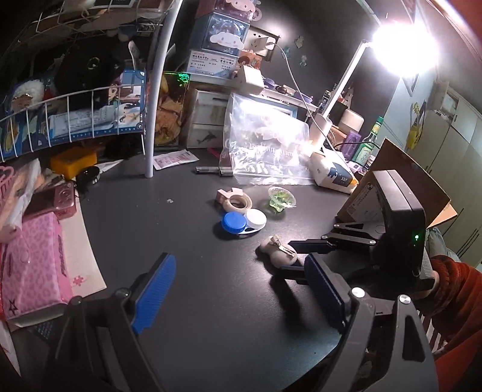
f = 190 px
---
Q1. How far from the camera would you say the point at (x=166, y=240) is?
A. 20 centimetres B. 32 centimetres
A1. A

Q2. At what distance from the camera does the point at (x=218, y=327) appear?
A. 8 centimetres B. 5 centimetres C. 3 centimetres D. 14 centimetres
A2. D

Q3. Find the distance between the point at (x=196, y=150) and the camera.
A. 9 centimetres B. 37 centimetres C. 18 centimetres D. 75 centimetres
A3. B

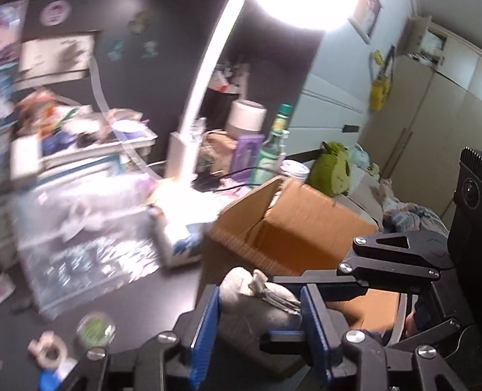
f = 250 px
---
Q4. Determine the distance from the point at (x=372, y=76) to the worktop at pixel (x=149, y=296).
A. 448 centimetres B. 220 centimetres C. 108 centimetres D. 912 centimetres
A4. B

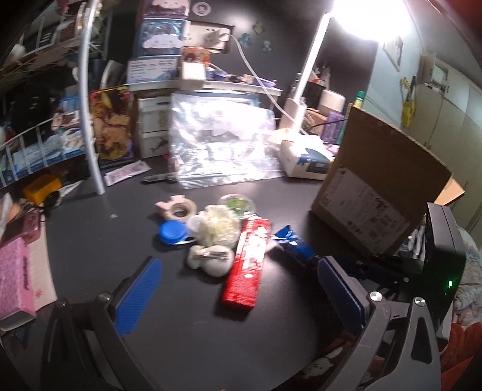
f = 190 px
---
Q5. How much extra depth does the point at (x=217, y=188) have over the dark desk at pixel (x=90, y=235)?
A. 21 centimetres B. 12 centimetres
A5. B

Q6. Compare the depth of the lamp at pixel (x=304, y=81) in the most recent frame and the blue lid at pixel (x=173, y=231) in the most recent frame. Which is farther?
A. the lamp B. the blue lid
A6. A

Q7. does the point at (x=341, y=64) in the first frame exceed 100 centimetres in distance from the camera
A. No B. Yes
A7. A

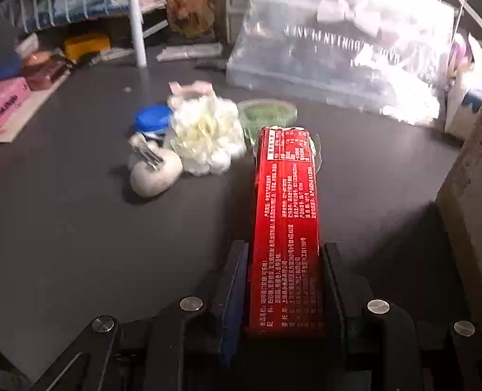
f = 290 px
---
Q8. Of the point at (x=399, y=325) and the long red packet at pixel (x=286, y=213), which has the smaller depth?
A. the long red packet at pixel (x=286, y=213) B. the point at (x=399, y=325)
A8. B

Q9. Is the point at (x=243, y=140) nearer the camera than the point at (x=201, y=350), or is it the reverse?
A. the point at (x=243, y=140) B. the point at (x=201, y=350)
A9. B

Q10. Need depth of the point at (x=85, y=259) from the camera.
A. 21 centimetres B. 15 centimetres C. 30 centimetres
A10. B

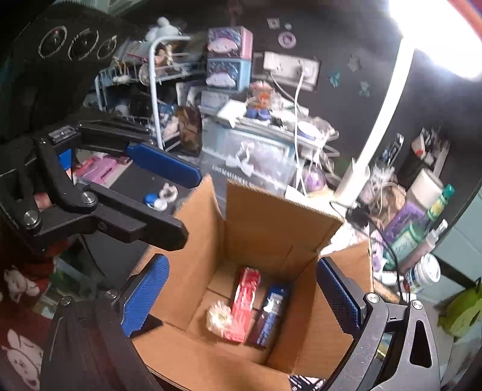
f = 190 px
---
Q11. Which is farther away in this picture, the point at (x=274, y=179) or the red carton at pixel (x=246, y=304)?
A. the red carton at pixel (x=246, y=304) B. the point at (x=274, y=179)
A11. B

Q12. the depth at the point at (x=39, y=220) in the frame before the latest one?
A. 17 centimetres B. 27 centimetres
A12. A

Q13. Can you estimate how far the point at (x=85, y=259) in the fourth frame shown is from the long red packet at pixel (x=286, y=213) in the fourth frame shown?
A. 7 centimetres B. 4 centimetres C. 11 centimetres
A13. C

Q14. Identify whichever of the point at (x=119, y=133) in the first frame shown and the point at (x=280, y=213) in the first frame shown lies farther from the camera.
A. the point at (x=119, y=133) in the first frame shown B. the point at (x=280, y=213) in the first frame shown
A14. B

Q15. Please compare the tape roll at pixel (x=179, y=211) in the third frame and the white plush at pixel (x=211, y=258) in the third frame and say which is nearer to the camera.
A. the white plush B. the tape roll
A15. A

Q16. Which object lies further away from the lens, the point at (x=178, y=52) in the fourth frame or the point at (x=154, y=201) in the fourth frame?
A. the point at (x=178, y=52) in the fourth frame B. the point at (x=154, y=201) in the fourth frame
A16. A

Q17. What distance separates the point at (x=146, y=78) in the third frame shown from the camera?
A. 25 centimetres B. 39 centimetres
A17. A

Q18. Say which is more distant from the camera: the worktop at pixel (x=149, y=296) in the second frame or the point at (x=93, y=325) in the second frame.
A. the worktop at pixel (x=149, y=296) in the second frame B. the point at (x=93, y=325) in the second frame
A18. A

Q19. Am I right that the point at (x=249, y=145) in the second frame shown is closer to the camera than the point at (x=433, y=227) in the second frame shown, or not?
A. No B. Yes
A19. B

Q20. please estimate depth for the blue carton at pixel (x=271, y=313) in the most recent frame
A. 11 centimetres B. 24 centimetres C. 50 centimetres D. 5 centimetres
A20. B

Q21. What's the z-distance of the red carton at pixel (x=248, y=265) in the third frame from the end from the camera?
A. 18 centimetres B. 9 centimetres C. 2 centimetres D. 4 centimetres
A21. A

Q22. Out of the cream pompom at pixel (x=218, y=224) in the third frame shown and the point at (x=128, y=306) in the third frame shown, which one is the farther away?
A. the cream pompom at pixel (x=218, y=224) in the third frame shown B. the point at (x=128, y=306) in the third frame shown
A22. A

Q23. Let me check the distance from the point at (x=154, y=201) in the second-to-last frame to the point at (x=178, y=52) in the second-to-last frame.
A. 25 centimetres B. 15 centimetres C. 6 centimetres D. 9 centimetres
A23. A

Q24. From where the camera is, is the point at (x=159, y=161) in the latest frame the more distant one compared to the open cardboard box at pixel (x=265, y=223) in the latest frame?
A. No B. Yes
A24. A

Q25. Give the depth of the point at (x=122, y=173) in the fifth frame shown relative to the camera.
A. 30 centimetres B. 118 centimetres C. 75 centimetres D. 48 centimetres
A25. D

